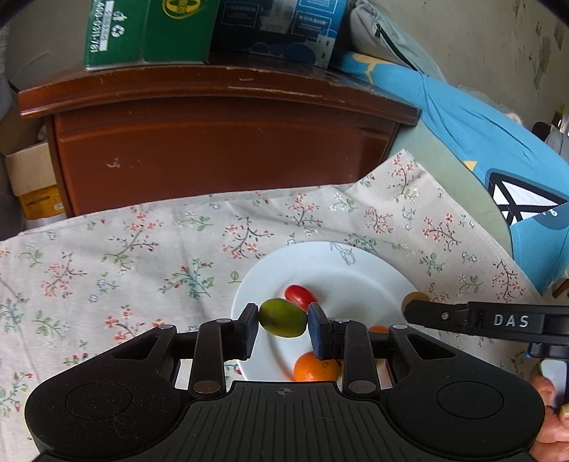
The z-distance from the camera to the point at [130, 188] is 24.7 centimeters.
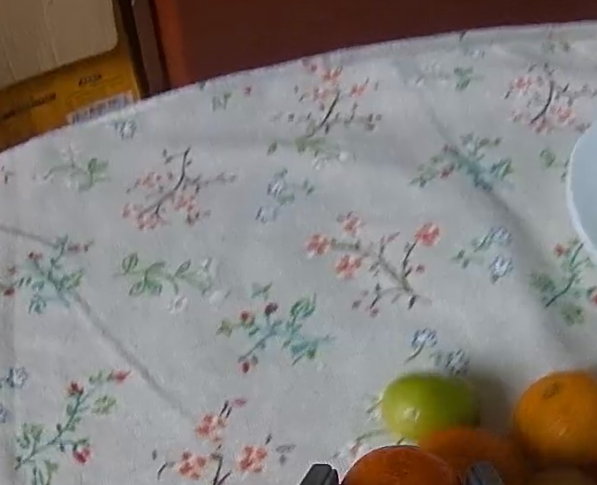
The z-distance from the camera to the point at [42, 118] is 48.3 centimeters.
